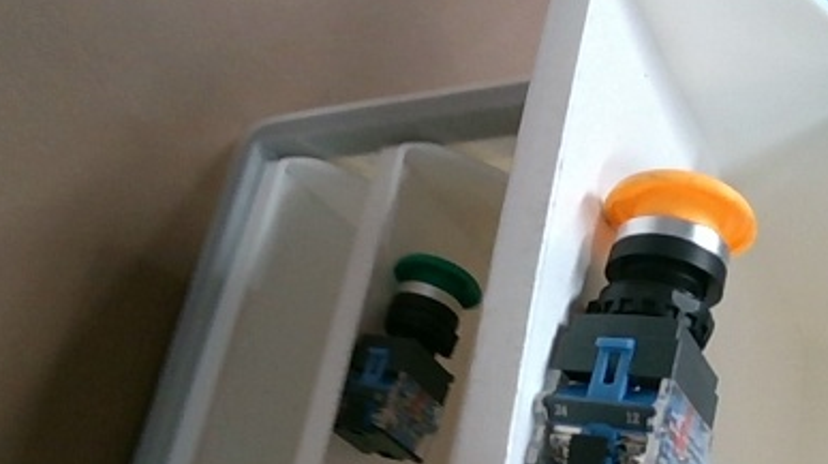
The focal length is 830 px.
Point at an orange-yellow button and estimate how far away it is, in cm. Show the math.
Location: (702, 199)
Endpoints: (614, 188), (756, 224)
Size in pixels = √((756 - 614)² + (224 - 188)²) = 146 px
Actual size ≈ 3.6 cm
Depth = focal length · actual size / size in pixels = 830 · 3.6 / 146 = 20.5 cm
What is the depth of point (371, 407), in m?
0.306
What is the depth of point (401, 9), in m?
0.493
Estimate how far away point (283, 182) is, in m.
0.374
